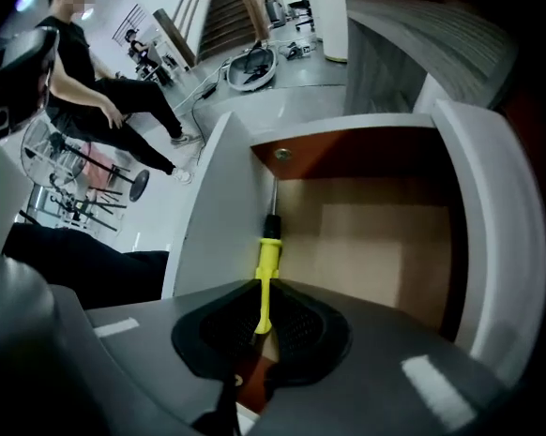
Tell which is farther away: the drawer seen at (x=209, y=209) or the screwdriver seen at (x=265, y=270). screwdriver
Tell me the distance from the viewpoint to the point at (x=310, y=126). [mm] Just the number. 77
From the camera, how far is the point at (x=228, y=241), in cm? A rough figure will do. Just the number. 9
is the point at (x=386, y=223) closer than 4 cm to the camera nope
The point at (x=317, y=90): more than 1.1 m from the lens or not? nope
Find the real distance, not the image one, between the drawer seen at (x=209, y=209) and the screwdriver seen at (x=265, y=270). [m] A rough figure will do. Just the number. 0.08
